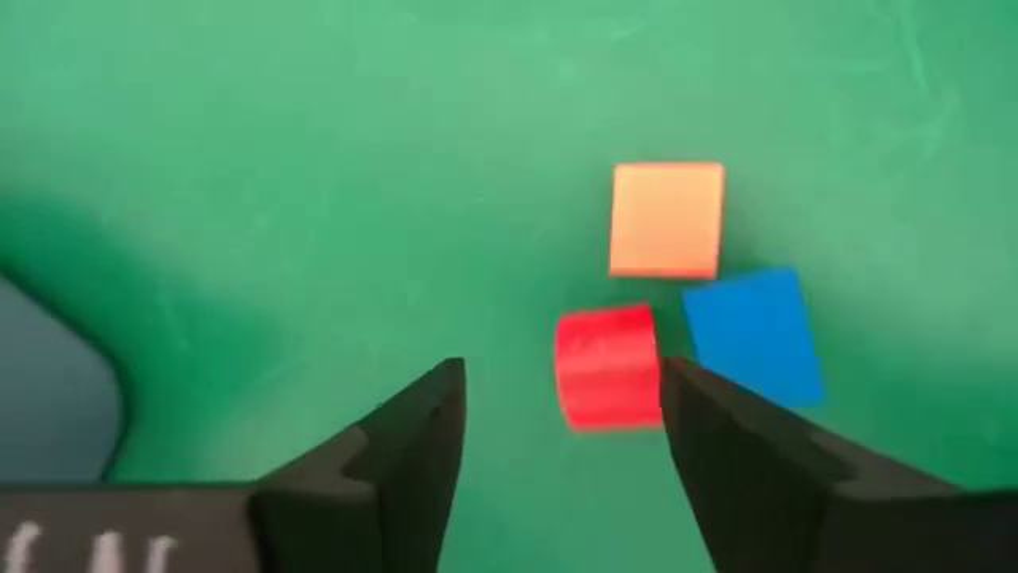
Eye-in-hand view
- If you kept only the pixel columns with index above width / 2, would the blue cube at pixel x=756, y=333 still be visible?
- Yes.
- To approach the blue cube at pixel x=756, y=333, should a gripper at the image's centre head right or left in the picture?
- Right.
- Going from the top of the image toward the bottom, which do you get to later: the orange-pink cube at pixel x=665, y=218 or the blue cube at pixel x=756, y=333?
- The blue cube.
